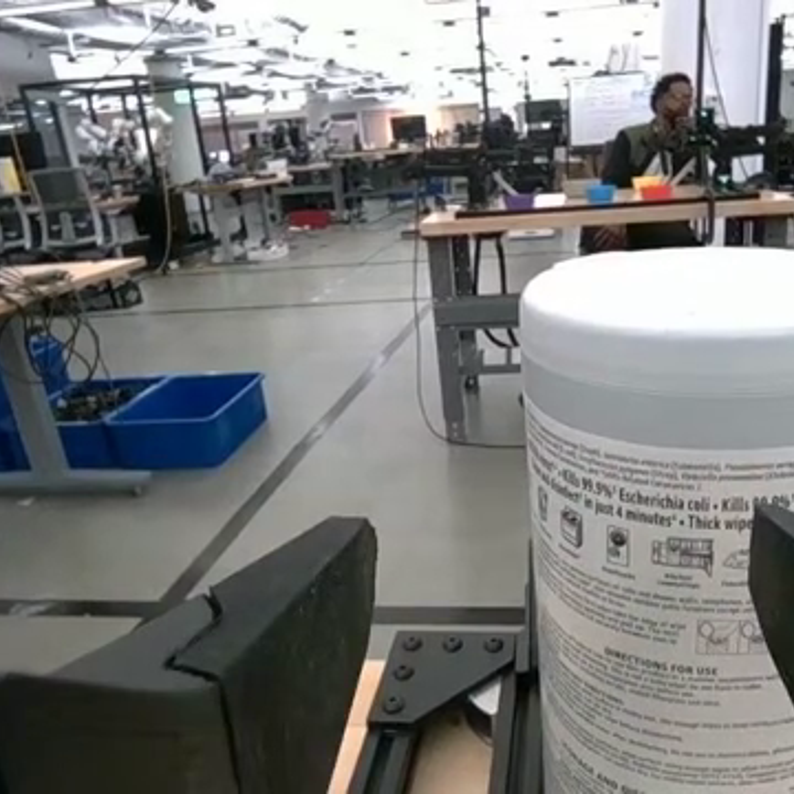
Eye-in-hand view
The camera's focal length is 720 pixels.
The distance from the camera to the bottle near [717, 508] is 17.1 cm.
To grasp the bottle near [717, 508], the jaws have to slide right.
